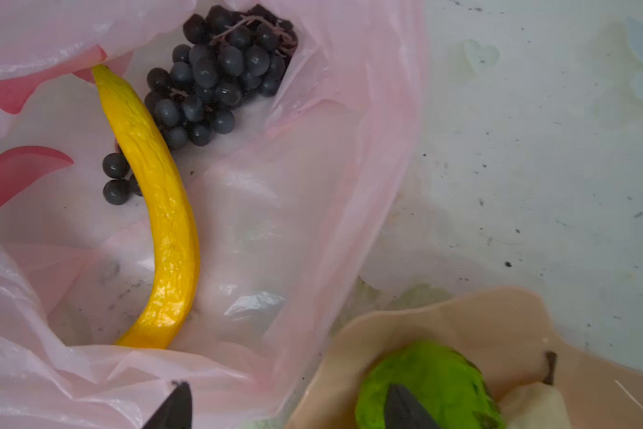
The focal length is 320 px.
Input: Someone behind the camera is looking at the yellow banana seen at x=164, y=216. Which way should they turn their head to see the green fruit seen at x=432, y=377, left or right?
A: right B: left
Output: A
Input: If a pointer moved straight across the picture from left to right, would it pass the yellow banana seen at x=164, y=216 before the green fruit seen at x=432, y=377?
A: no B: yes
Output: B
